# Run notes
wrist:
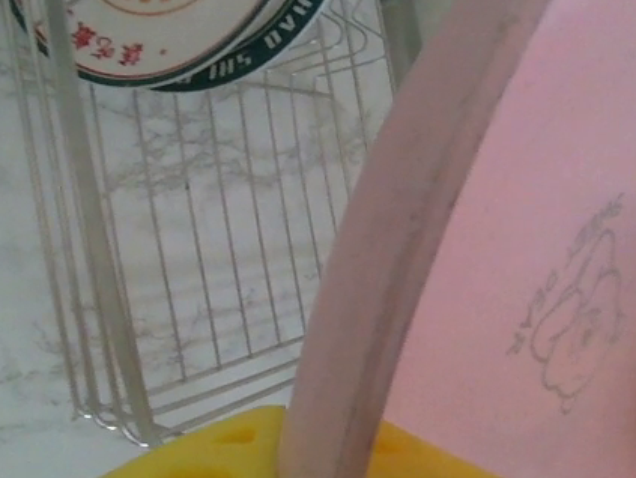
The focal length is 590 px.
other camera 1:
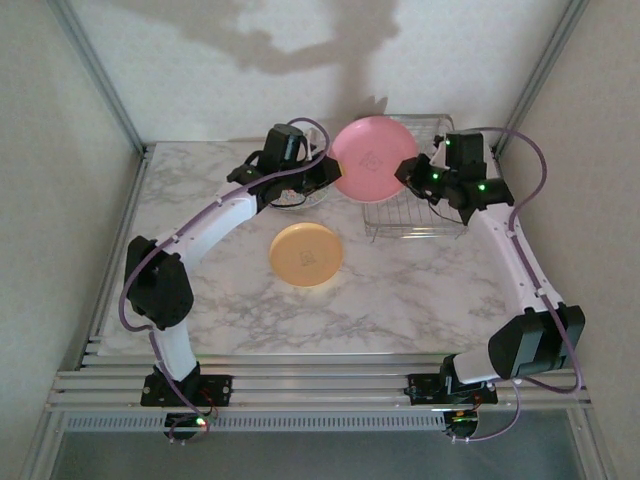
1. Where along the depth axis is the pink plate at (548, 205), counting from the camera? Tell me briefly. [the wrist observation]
It's 0.120 metres away.
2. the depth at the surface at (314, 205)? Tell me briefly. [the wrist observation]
The camera is 0.518 metres from the surface at (314, 205).
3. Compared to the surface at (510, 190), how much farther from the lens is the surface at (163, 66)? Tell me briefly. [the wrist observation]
0.177 metres, approximately.
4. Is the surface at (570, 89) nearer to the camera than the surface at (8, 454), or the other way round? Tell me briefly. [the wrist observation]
The surface at (570, 89) is closer to the camera.
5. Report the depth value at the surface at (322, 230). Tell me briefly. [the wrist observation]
I'd estimate 0.523 metres.
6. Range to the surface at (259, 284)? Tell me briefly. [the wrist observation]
I'd estimate 0.450 metres.
